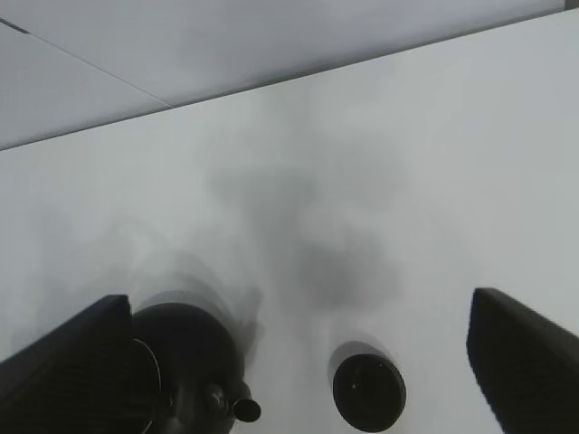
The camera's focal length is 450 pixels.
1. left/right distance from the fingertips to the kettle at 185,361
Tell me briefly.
Probably 7.0 cm left.
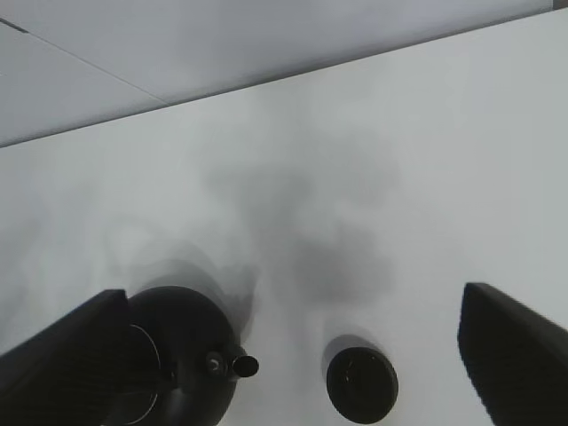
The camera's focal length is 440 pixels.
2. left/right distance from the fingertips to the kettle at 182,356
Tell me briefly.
Probably 7.1 cm left.
